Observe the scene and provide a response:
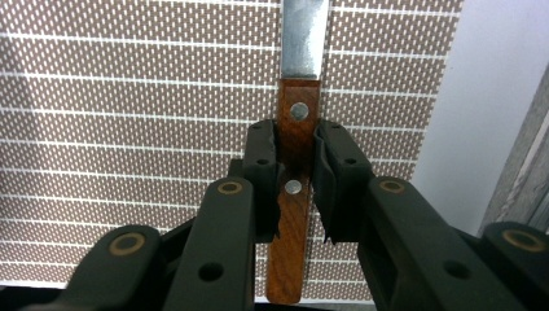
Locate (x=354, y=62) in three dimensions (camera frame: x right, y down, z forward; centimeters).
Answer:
(2.6, -2.9, 8.9)

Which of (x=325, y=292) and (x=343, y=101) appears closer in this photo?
(x=343, y=101)

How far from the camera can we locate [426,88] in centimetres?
9.1

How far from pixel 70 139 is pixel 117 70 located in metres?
0.034

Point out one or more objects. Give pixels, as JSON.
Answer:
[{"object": "knife", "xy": [298, 130]}]

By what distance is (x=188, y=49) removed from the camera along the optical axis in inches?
3.55

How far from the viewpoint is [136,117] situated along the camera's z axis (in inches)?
3.91

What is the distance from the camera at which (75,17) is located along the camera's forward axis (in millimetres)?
87

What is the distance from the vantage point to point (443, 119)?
9.6 cm

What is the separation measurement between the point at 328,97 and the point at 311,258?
72 mm

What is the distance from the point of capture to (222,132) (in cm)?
10.1

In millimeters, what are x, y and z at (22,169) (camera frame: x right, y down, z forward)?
(-98, 6, 108)

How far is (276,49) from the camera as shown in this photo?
0.090m

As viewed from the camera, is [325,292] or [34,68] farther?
[325,292]

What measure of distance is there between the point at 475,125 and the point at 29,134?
16.1 centimetres

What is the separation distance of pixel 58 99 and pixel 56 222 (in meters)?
0.056

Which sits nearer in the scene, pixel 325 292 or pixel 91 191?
pixel 91 191

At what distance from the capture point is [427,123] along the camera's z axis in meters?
0.096
